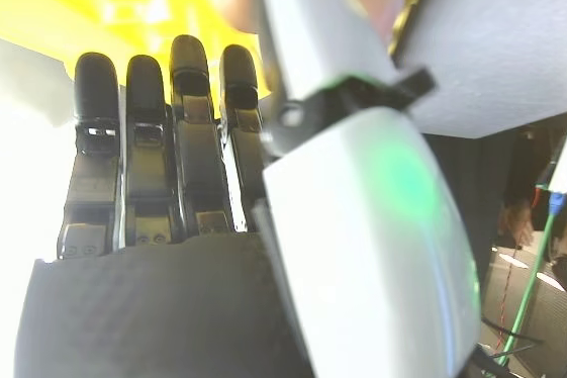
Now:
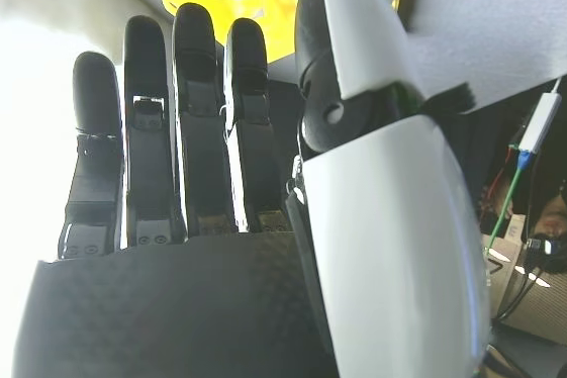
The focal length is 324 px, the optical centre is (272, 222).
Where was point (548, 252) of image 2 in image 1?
out of view
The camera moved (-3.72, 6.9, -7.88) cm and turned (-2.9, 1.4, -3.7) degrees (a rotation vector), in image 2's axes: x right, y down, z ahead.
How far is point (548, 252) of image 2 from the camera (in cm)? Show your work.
Same point in image 1: out of view, so can't triangulate
Depth by eye ≈ 101.9 cm
